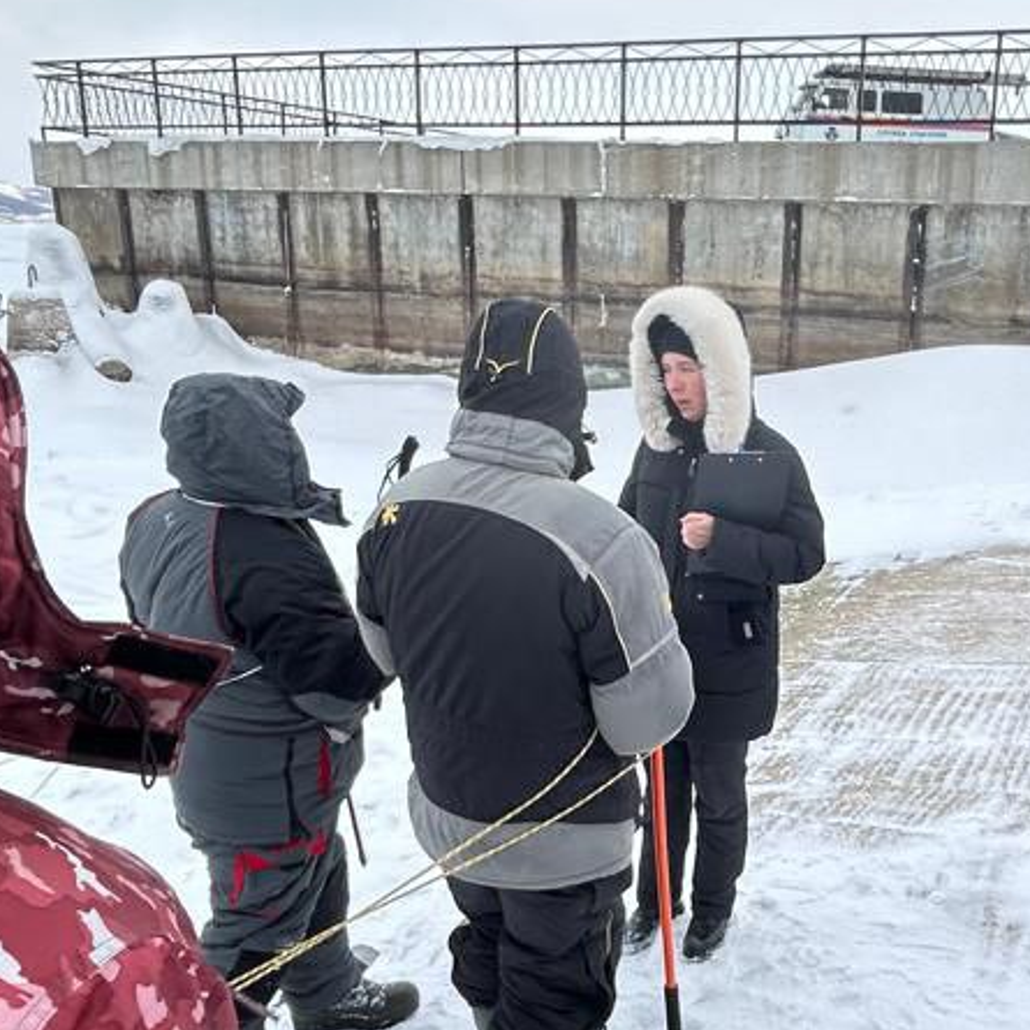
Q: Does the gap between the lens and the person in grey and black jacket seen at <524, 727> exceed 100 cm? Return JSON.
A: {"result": true}
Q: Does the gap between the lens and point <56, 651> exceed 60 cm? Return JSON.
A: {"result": true}
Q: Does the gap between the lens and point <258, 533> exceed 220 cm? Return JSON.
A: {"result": true}
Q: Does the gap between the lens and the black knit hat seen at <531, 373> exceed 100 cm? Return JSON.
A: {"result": true}
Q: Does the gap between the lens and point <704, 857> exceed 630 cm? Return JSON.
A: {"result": false}
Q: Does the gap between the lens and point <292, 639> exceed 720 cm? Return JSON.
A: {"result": false}
